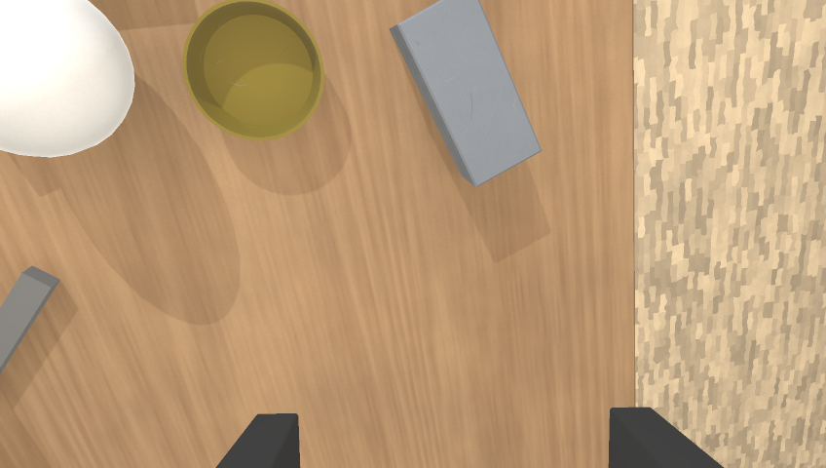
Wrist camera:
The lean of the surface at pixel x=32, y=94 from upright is 67 deg.
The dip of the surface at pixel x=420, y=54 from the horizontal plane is 2 deg.
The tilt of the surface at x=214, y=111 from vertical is 16 deg.
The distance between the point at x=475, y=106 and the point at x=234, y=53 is 97 mm.
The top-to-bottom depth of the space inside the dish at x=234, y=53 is 12 mm.
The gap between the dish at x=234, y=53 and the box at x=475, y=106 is 29 mm.
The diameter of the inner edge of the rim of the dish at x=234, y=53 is 48 mm.
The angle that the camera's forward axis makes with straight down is 21 deg.
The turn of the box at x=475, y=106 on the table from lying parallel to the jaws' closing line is 63 deg.
